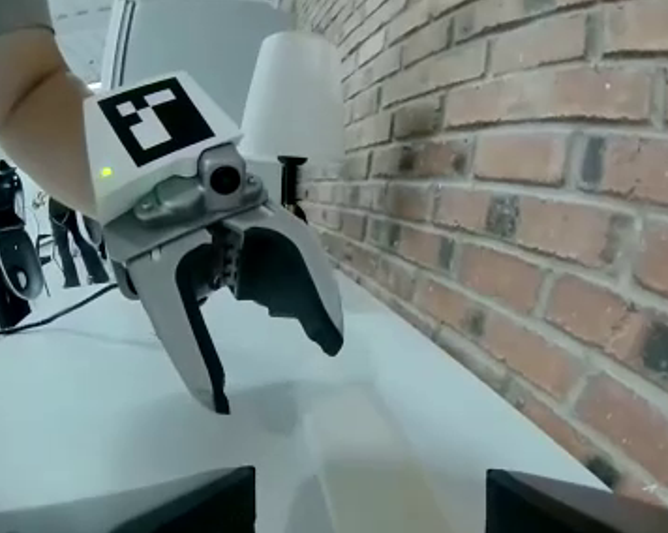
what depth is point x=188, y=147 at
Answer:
About 156 millimeters.
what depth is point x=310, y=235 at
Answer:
About 203 millimeters.
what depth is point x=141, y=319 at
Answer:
About 391 millimeters.
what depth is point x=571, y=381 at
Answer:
About 176 millimeters.
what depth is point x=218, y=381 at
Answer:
About 127 millimeters.
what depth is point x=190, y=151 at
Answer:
About 156 millimeters.
